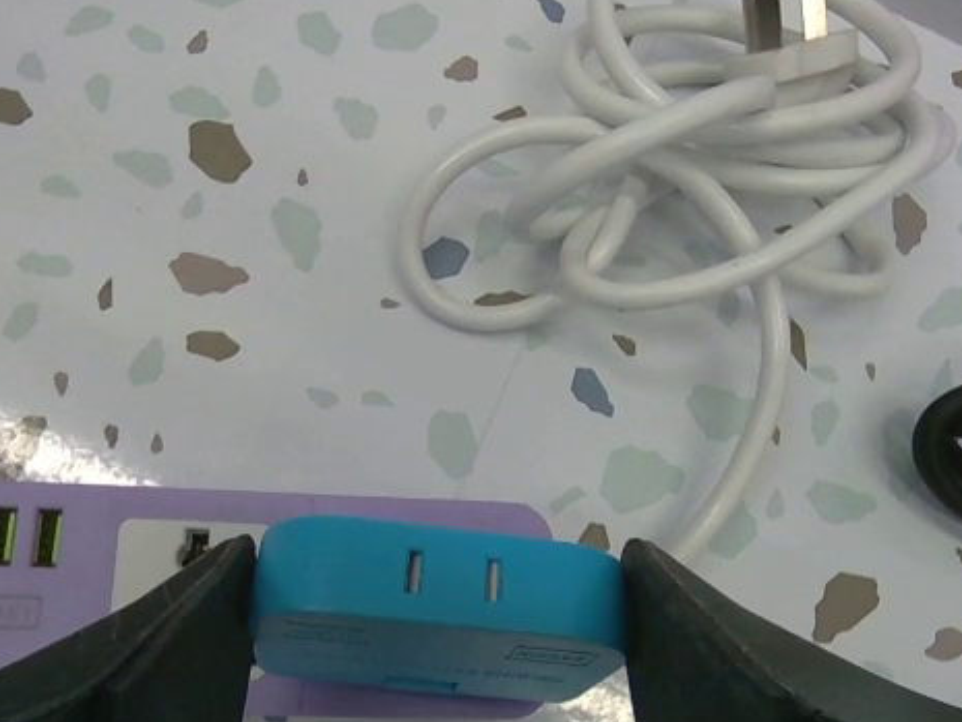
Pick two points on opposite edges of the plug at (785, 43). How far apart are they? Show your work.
Actual size ≈ 2.8 cm
Opposite edges: (726, 64), (828, 29)
Size in pixels = √((828 - 726)² + (64 - 29)²) = 108 px
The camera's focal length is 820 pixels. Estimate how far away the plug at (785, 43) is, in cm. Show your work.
Depth = focal length · actual size / size in pixels = 820 · 2.8 / 108 = 21.3 cm
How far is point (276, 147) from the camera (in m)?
0.233
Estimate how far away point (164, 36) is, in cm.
23.6
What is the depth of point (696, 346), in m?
0.236
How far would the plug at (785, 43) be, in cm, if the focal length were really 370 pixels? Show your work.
Depth = focal length · actual size / size in pixels = 370 · 2.8 / 108 = 9.6 cm
